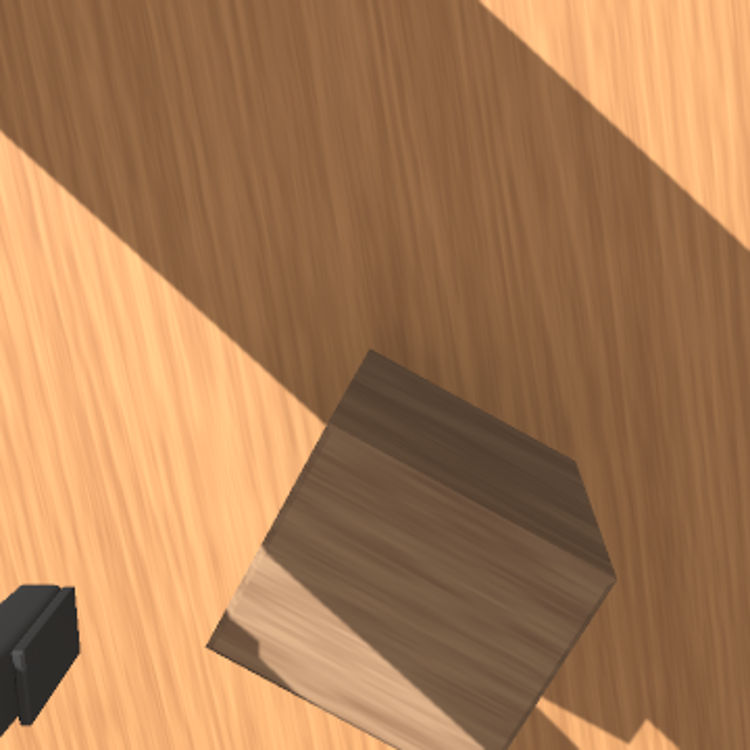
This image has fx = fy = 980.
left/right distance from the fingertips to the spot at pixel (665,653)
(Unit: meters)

0.053m to the right.

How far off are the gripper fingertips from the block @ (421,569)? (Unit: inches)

0.7in.

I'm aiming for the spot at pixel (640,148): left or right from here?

Right.

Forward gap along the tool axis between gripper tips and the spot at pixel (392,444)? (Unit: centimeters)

2.6cm.

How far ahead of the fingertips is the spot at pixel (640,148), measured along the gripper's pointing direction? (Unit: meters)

0.084m.

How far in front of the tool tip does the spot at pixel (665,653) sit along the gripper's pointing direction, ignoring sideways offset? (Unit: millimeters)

79mm.

